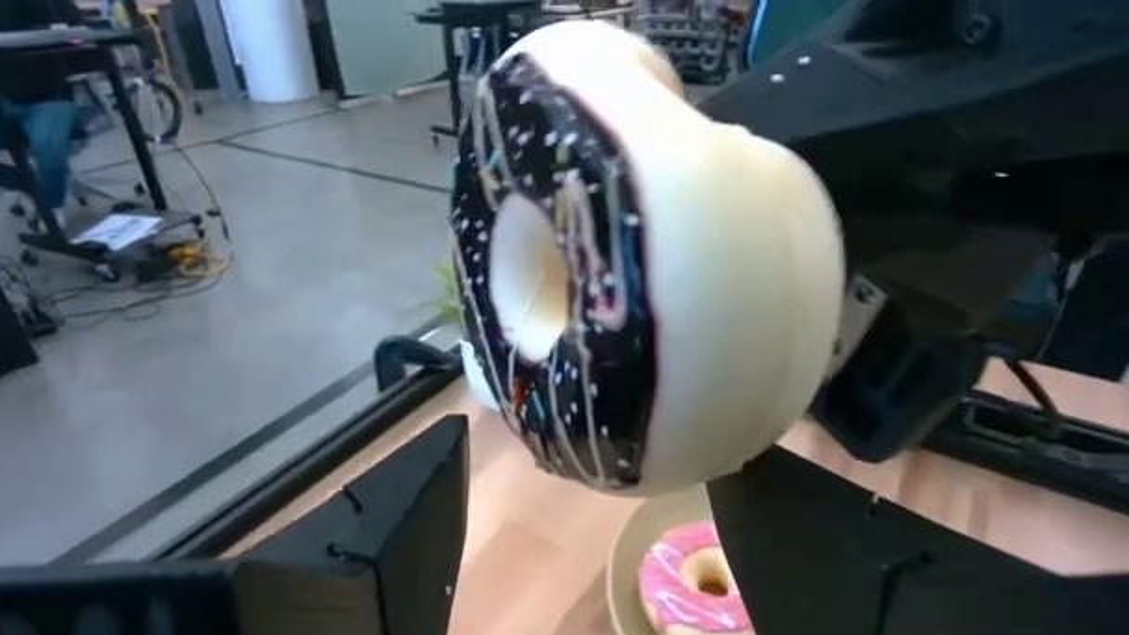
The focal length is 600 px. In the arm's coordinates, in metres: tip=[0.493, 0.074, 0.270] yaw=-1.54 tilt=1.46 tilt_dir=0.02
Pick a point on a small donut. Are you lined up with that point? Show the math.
Small donut: pixel (648, 257)
Going straight down, the gripper lands at: (595, 443)
Error right in the picture ≈ 0.000 m
Error up in the picture ≈ -0.027 m (measured parallel to the ground, though from here the point appears above the landing spot)
Picture right, in the arm's axes = (cos(yaw), sin(yaw)) = (cos(-1.54), sin(-1.54)) = (0.031, -1.000)
Picture up, in the arm's axes = (-sin(yaw), cos(yaw)) = (1.000, 0.031)
Move = error right × picture right + error up × picture up = 0.000 × (0.031, -1.000) + (-0.027) × (1.000, 0.031) = (-0.027, -0.001) m
Target = tip + move = (0.493, 0.074) + (-0.027, -0.001) = (0.466, 0.073) m
Distance to move = √((-0.027)² + (-0.001)²) = 0.027 m
Lined up (within 0.02 m)? 0.027 ≥ 0.02, so no
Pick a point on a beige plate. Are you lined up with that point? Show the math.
Beige plate: pixel (669, 511)
Going straight down, the gripper lands at: (595, 443)
Error right in the picture ≈ 0.080 m
Error up in the picture ≈ 0.209 m (measured parallel to the ground, though from here the point appears below the landing spot)
Picture right, in the arm's axes = (cos(yaw), sin(yaw)) = (cos(-1.54), sin(-1.54)) = (0.031, -1.000)
Picture up, in the arm's axes = (-sin(yaw), cos(yaw)) = (1.000, 0.031)
Move = error right × picture right + error up × picture up = 0.080 × (0.031, -1.000) + 0.209 × (1.000, 0.031) = (0.211, -0.074) m
Target = tip + move = (0.493, 0.074) + (0.211, -0.074) = (0.704, 0.000) m
Distance to move = √(0.211² + (-0.074)²) = 0.224 m
Lined up (within 0.02 m)? 0.224 ≥ 0.02, so no
